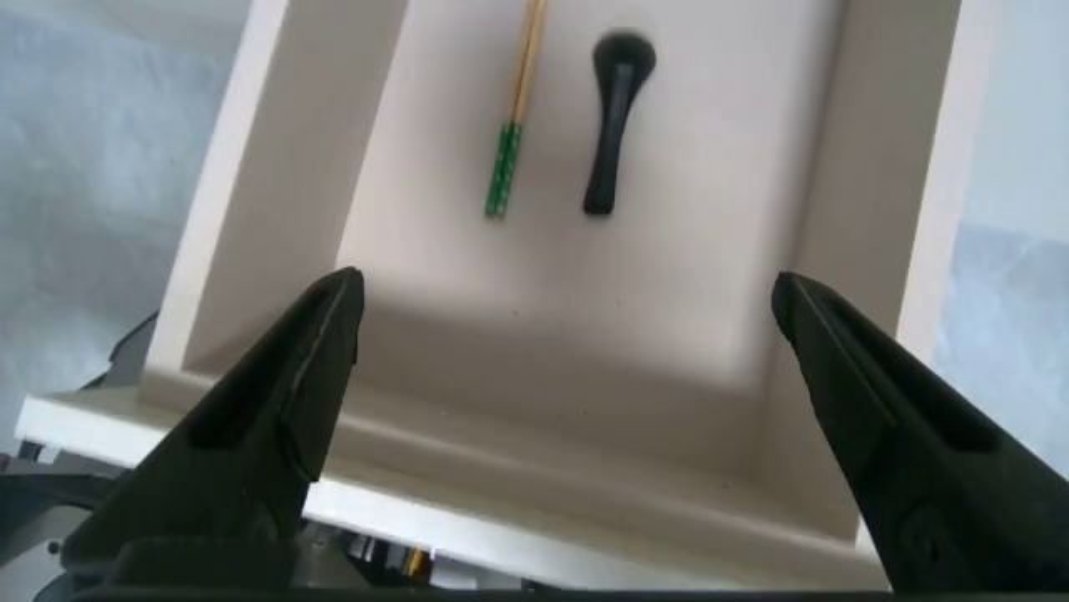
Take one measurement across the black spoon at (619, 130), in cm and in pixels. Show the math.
Real span ≈ 12.4 cm
Edges: (615, 189), (626, 31)
Span in pixels = √((626 - 615)² + (189 - 31)²) = 158 px
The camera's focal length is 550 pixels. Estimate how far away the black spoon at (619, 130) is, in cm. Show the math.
Distance from the camera = focal length · real span / span in pixels = 550 · 12.4 / 158 = 43.2 cm
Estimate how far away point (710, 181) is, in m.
0.43
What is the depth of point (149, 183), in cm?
85.5
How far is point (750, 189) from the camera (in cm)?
42.0
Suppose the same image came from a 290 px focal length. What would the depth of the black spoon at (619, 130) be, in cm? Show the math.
Distance from the camera = focal length · real span / span in pixels = 290 · 12.4 / 158 = 22.8 cm
